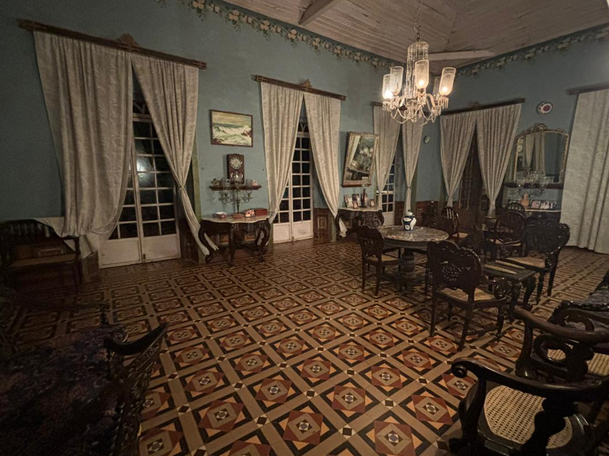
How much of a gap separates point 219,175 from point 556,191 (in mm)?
6840

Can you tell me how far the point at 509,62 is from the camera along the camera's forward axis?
6.33 m

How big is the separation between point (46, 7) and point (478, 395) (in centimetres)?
563

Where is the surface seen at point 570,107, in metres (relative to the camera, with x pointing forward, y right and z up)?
(5.61, 5.27, 2.39)

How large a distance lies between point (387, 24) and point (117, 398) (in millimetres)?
6667

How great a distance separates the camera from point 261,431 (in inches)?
69.2

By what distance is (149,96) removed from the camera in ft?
13.9

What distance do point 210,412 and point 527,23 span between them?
25.3 feet

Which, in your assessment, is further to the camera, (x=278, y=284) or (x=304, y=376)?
(x=278, y=284)

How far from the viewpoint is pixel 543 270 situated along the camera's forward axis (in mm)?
3200

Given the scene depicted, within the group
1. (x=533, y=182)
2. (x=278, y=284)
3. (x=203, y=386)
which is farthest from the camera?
(x=533, y=182)

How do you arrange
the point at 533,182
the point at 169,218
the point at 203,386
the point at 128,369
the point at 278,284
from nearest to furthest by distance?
the point at 128,369 < the point at 203,386 < the point at 278,284 < the point at 169,218 < the point at 533,182

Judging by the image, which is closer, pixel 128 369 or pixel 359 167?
pixel 128 369

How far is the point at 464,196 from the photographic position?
25.1 ft

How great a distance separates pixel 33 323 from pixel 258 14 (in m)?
5.31

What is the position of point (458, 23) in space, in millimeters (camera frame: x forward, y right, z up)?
(5611, 3032, 4022)

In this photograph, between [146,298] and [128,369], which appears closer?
[128,369]

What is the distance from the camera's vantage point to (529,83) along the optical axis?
6.10 metres

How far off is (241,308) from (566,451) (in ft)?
9.09

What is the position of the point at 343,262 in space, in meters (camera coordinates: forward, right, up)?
(4.92, 0.67, -0.58)

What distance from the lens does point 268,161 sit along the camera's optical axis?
5.38 m

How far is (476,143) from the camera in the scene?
7270 mm

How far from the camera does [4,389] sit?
140 centimetres
